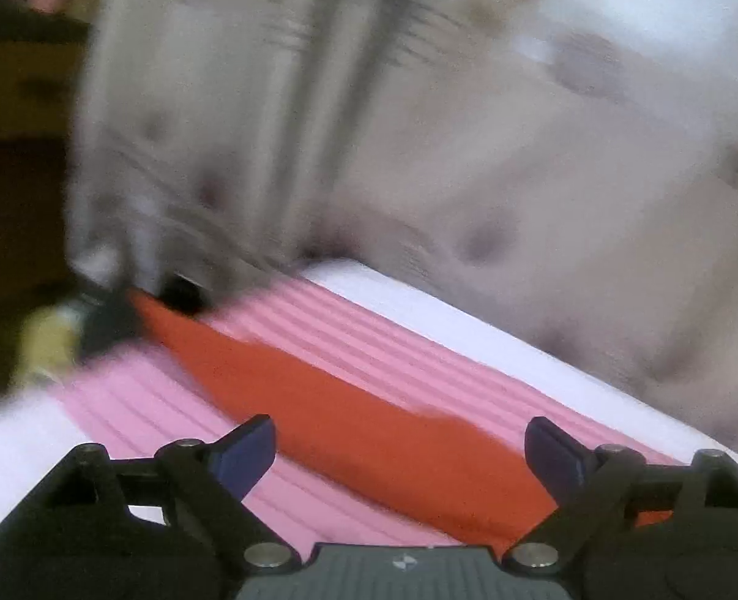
Along the camera's viewing axis, the point at <735, 79> is 357 millimeters out.
The real-world distance between the point at <735, 79> and the point at <115, 442> is approximately 667 millimeters.
The nearer to the camera, of the point at <350, 290> and the point at <115, 442>, is the point at <115, 442>.
Seen from the camera, the point at <456, 562> lies at a depth of 58 millimeters.
Looking through the camera, the point at <722, 105> is about 375 millimeters away.
The point at <284, 555> has a depth from the camera of 61 millimeters.
From where the picture was taken, the point at <540, 174> is about 495 millimeters away.
